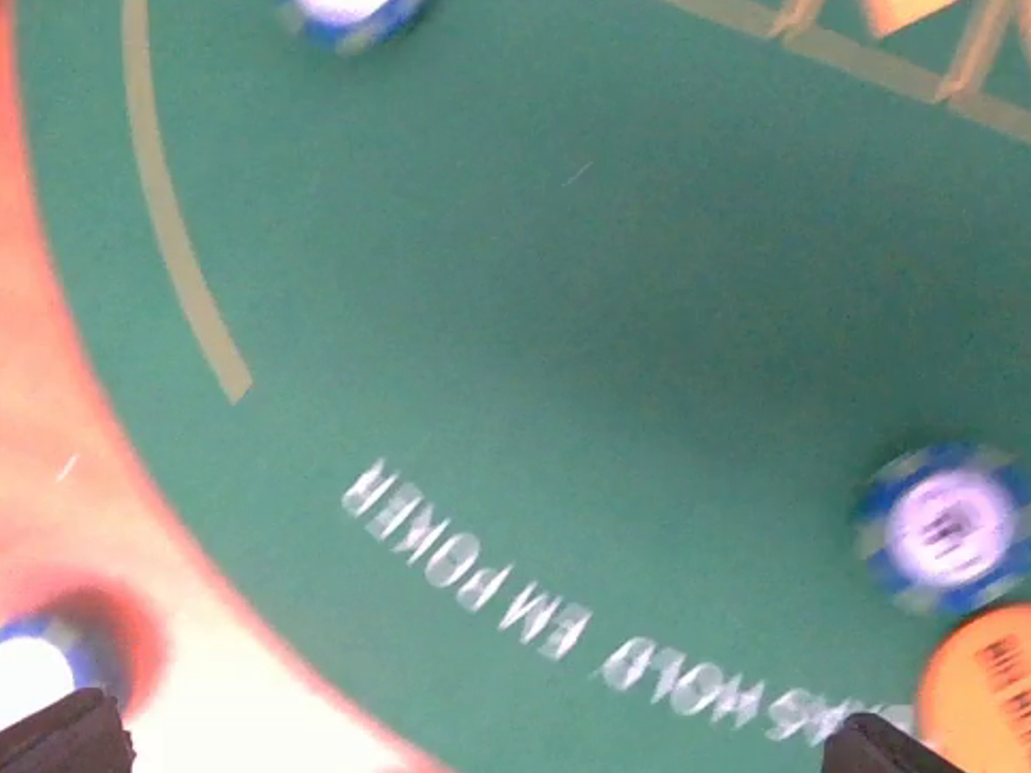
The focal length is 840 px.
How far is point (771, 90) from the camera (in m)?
0.215
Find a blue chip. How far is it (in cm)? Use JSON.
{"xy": [950, 528], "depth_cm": 20.2}
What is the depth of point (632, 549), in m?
0.216
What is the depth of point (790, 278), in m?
0.215
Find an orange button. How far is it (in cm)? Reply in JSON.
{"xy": [1025, 703], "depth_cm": 20.7}
